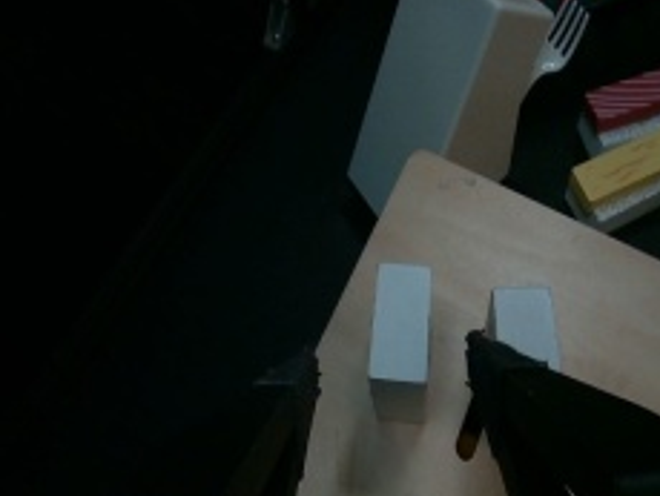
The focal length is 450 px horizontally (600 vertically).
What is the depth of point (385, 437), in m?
0.176
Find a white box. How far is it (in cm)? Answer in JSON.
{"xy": [446, 78], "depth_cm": 25.5}
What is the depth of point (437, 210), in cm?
21.2
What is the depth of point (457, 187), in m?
0.215
